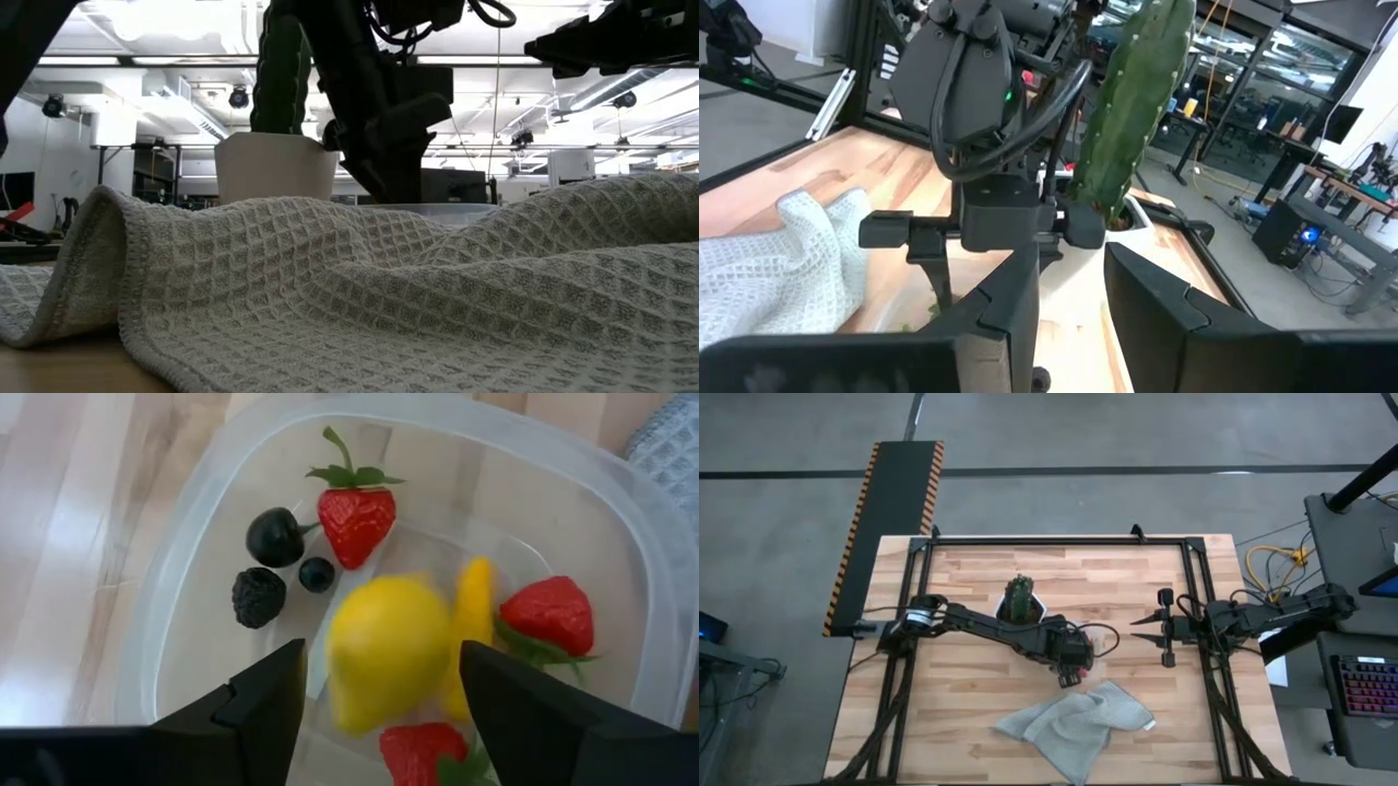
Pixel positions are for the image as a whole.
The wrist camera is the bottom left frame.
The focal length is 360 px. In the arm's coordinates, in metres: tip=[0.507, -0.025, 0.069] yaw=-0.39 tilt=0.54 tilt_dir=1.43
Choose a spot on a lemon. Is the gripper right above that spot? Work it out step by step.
Lemon: pixel (388, 655)
Going straight down, the gripper lands at: (387, 654)
Offset right in the picture ~ 0.000 m
Offset up in the picture ~ 0.000 m
Picture right, in the arm's axes = (cos(yaw), sin(yaw)) = (cos(-0.39), sin(-0.39)) = (0.925, -0.380)
Picture up, in the arm's axes = (-sin(yaw), cos(yaw)) = (0.380, 0.925)
Move = offset right * picture right + offset up * picture up = 0.000 * (0.925, -0.380) + 0.000 * (0.380, 0.925) = (0.000, 0.000) m
New position = tip + move = (0.507, -0.025) + (0.000, 0.000) = (0.507, -0.025) m
Length of the move = sqrt(0.000**2 + 0.000**2) = 0.000 m
Lined up (within 0.02 m)? 0.000 < 0.02, so yes
